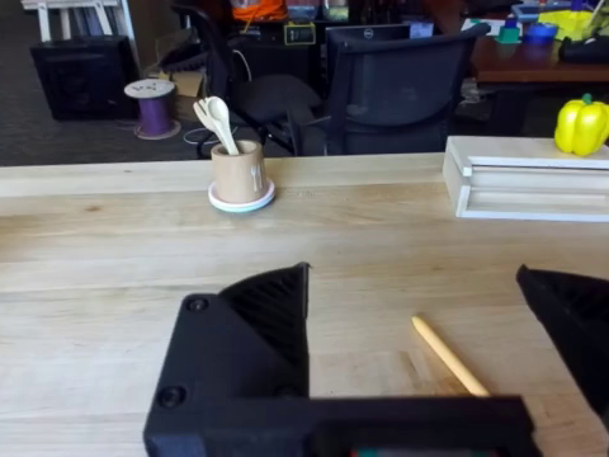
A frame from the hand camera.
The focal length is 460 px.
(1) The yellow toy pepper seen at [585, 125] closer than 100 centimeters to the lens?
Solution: yes
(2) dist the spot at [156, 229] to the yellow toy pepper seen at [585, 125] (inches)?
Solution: They're about 18.5 inches apart.
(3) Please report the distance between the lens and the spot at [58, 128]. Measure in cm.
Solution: 272.1 centimeters.
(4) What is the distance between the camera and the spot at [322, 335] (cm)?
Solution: It's 36.6 centimeters away.
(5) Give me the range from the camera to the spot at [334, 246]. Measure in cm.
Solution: The depth is 45.0 centimeters.
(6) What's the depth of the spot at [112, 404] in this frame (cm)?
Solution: The camera is 32.6 centimeters from the spot at [112, 404].
